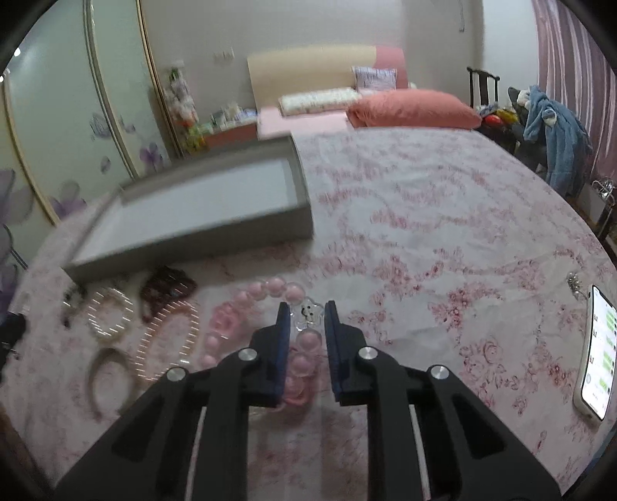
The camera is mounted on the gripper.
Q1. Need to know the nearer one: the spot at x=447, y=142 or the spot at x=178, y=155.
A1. spot at x=447, y=142

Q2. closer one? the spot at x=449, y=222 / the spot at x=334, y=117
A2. spot at x=449, y=222

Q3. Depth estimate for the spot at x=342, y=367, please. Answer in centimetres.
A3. 7.2

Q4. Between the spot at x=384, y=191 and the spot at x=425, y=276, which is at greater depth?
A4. spot at x=384, y=191

